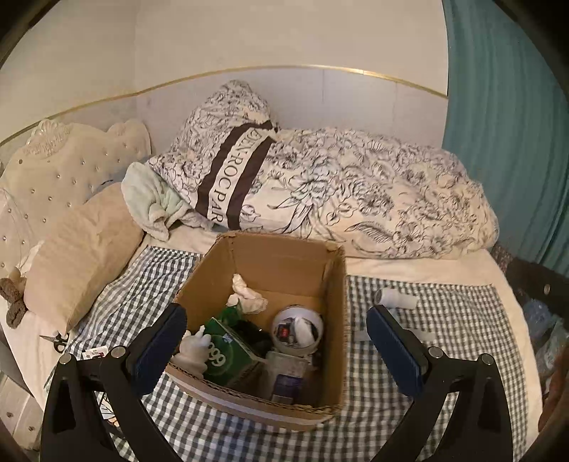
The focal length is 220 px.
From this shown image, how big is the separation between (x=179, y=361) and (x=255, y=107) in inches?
33.29

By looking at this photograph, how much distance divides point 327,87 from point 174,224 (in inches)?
39.42

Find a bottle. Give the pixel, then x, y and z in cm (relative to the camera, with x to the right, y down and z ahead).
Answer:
(288,373), at (1.7, 18.0, 26.5)

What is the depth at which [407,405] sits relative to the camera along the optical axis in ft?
0.802

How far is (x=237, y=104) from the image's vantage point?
2.357 ft

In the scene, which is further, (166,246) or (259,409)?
(166,246)

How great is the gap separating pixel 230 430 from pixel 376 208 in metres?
0.572

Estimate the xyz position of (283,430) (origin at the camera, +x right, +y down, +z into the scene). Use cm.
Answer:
(1.1, 28.3, 24.3)

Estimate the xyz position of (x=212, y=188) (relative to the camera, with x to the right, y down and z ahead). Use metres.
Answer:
(-0.160, -0.140, 0.528)

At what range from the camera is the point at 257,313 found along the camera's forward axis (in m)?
0.423

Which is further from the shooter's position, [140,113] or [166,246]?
[140,113]

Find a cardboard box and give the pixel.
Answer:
[336,302]

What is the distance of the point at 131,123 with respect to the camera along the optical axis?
44.72 inches

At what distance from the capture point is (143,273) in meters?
0.500

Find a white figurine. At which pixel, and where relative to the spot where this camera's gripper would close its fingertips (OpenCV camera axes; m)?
[194,350], offset (-0.106, 0.103, 0.116)

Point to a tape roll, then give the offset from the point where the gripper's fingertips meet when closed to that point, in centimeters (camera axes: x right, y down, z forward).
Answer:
(297,331), offset (3.6, 11.0, 21.3)

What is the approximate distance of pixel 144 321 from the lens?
388 mm

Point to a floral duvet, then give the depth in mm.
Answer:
[356, 199], 524 mm

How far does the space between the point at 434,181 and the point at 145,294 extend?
934mm

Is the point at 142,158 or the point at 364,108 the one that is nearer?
the point at 364,108

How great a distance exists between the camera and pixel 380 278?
1.645 ft

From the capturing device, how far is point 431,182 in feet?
1.957

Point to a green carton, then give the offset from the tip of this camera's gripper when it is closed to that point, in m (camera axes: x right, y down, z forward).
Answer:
(228,359), offset (-0.064, 0.120, 0.129)
